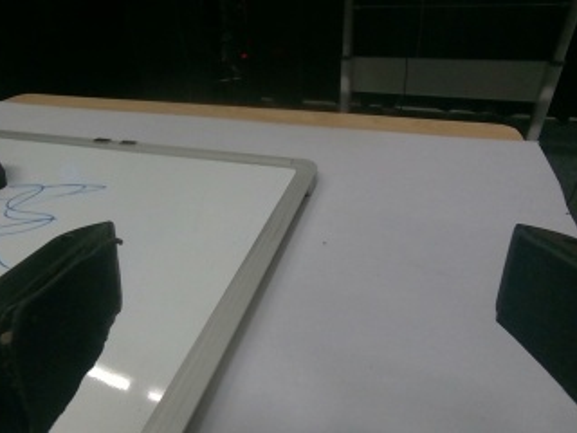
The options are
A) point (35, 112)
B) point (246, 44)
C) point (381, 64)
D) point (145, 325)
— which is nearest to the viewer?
point (145, 325)

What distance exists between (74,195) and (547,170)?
1.317 feet

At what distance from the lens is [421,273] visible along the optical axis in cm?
24.5

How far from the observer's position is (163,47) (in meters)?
1.551

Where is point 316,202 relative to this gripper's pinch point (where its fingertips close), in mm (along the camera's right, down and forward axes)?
(19, -17, 199)

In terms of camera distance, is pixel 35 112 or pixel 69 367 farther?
pixel 35 112

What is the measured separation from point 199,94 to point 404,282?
5.416 ft

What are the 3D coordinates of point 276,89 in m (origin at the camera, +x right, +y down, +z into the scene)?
(-0.064, -0.669, 2.061)

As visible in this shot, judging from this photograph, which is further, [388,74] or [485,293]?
[388,74]

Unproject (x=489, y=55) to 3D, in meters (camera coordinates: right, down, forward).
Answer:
(0.887, -0.714, 1.770)

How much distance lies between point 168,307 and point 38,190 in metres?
0.200

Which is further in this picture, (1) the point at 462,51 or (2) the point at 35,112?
(1) the point at 462,51

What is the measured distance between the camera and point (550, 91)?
1488 mm

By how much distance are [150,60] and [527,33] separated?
1585mm

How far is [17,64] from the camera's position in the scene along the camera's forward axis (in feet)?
3.394

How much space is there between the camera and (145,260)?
0.818 feet

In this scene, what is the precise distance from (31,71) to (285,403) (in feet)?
4.216

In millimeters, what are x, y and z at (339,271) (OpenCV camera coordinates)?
(32, 34, 247)

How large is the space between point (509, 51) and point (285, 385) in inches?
78.57

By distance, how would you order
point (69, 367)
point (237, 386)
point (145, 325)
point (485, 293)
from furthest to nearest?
point (485, 293)
point (145, 325)
point (237, 386)
point (69, 367)

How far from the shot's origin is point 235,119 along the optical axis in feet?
1.538

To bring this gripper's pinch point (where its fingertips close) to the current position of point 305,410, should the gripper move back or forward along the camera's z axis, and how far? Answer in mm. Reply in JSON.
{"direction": "forward", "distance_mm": 62}

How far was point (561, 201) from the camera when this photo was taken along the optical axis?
30.5cm

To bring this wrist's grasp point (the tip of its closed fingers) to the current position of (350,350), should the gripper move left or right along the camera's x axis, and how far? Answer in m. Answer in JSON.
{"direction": "right", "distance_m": 0.028}

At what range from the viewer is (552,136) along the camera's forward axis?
1.973m

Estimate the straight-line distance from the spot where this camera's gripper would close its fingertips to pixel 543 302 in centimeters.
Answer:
5.9

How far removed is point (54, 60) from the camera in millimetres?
1193
